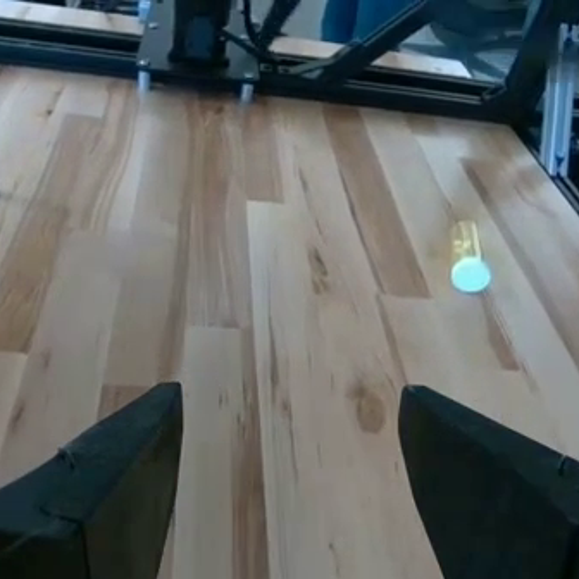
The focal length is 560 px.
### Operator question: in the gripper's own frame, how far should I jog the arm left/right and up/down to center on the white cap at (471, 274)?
The gripper should go 160 mm right and 63 mm down.

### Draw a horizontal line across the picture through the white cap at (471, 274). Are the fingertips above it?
No.

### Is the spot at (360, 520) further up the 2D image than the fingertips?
No.

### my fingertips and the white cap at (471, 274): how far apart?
Close to 363 mm.

